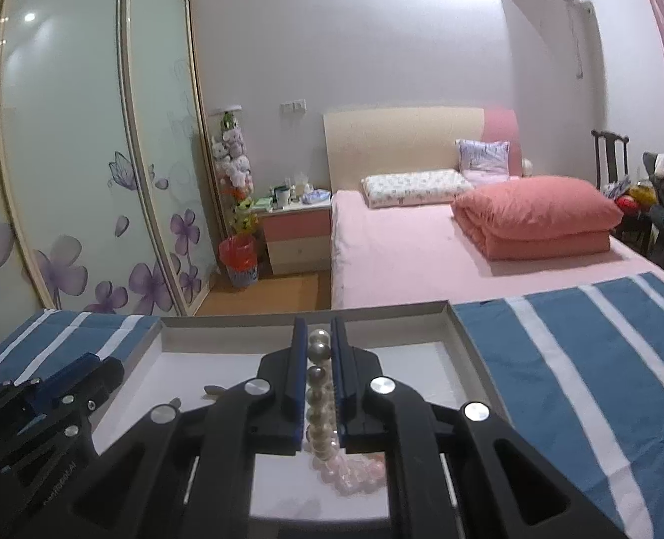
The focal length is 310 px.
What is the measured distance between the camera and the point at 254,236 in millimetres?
2073

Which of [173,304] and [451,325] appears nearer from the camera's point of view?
[451,325]

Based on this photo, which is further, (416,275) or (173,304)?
(173,304)

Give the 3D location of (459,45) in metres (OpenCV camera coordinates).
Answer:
(0.960, -1.611, 1.642)

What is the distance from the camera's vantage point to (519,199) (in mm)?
977

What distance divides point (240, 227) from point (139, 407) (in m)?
1.919

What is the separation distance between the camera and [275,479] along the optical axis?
17.6 centimetres

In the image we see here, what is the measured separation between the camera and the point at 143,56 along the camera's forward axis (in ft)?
3.686

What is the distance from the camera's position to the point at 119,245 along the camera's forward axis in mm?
1128

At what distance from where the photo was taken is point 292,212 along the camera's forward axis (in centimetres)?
187.4

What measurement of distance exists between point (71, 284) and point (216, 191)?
1423mm

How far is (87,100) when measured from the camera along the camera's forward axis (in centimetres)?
82.6

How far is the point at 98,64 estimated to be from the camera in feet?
2.702

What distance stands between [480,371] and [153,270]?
1565 millimetres

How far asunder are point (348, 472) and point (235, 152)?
201.3cm

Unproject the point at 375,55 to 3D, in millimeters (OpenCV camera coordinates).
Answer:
(319, -1465, 1721)

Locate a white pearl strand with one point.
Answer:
(318, 393)

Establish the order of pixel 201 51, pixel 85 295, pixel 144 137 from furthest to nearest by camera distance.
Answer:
pixel 201 51, pixel 144 137, pixel 85 295
